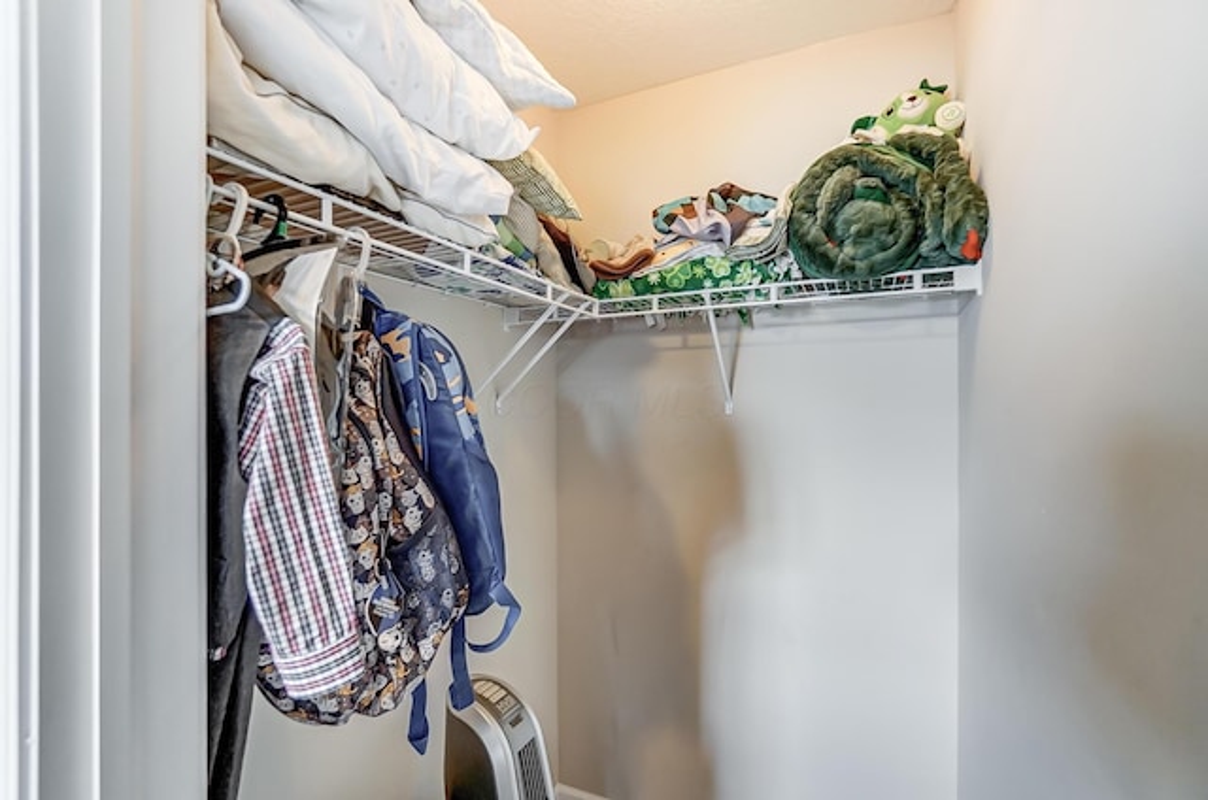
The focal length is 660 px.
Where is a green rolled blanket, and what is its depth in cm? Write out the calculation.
Position in the image: (888, 210)
Endpoints: (789, 225), (984, 193)
Apparent size = sqrt((984 - 789)**2 + (225 - 193)**2) = 198 px
Physical size ~ 33.9 cm
Distance from the camera = focal length * physical size / apparent size = 660 * 33.9 / 198 = 113.0 cm
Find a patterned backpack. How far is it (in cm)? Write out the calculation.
Position in the image: (385, 557)
Endpoints: (370, 331), (412, 742)
Apparent size = sqrt((412 - 370)**2 + (742 - 331)**2) = 413 px
Physical size ~ 49.1 cm
Distance from the camera = focal length * physical size / apparent size = 660 * 49.1 / 413 = 78.5 cm
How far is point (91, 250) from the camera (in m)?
0.487
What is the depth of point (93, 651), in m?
0.481
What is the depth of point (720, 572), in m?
1.566
